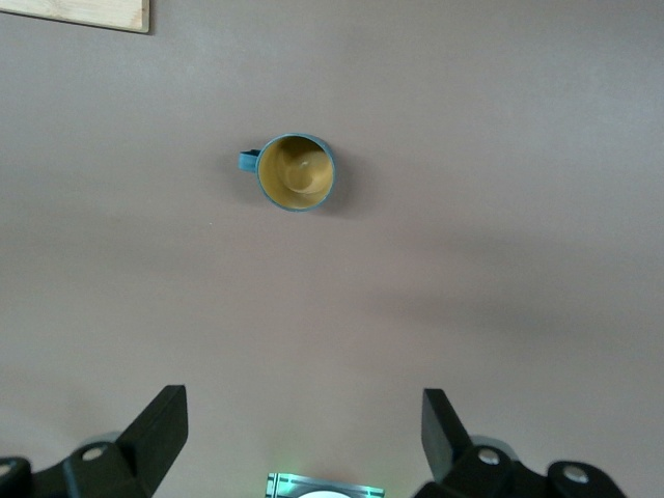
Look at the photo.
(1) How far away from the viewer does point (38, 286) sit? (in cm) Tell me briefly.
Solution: Roughly 57.6 cm.
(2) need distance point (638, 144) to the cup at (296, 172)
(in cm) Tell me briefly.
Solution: I'd say 42.2 cm.
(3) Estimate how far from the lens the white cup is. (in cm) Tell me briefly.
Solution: I'd need a view that shows the white cup, and this one doesn't.
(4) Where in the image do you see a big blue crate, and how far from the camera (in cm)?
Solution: I don't see a big blue crate.
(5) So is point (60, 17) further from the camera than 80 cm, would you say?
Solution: No
